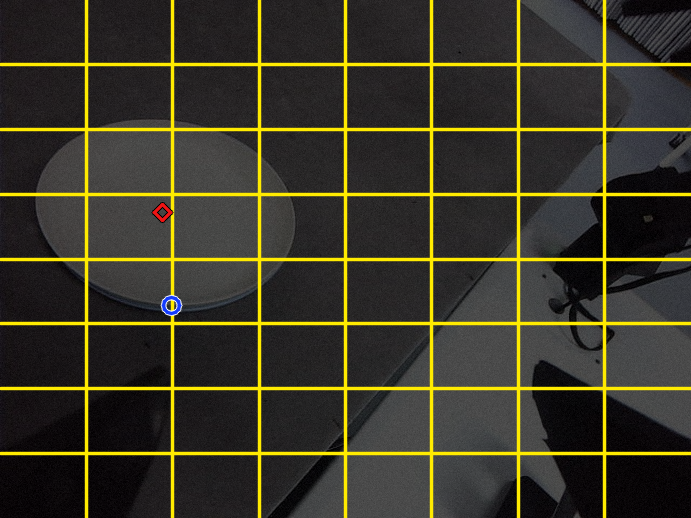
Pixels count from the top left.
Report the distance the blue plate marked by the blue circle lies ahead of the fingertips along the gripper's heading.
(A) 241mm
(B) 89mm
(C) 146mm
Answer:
A
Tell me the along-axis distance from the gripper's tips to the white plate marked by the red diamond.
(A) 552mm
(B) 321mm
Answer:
B
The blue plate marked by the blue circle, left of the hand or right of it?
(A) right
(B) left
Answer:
B
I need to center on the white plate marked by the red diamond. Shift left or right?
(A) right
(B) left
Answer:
B
